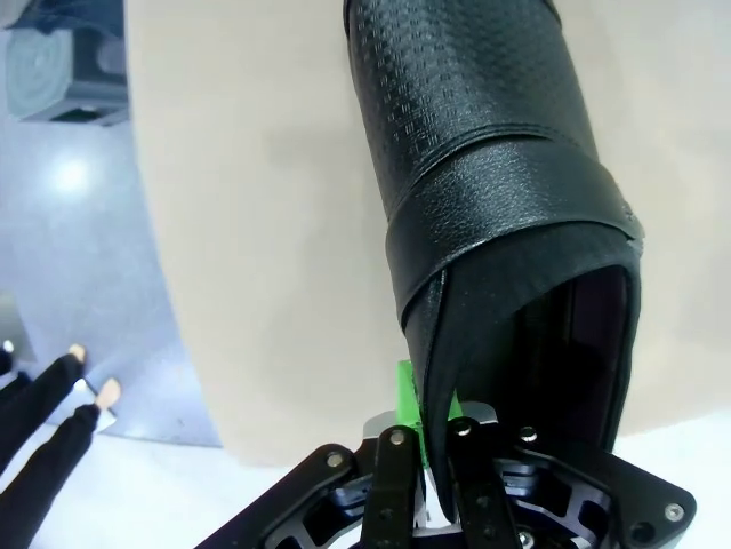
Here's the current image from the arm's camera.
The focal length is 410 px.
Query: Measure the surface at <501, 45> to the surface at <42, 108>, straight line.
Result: I'd say 1013 millimeters.
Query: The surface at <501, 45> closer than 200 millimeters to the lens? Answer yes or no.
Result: yes
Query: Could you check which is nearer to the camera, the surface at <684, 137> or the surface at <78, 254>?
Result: The surface at <684, 137> is nearer the lens.
